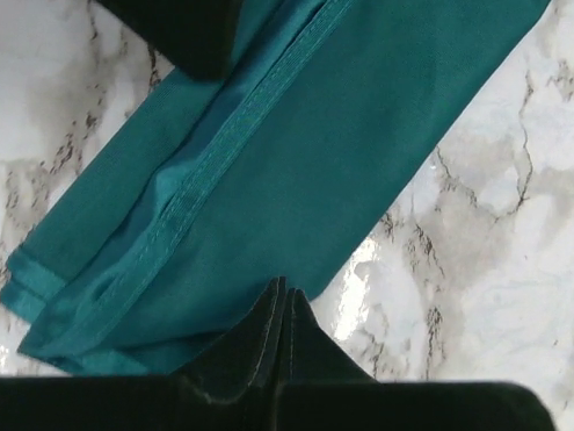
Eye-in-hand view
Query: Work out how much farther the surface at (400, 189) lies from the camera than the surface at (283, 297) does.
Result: 1.7 inches
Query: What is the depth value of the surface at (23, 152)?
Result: 6.4 inches
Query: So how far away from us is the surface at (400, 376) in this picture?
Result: 7.3 inches
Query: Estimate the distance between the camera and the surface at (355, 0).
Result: 6.3 inches
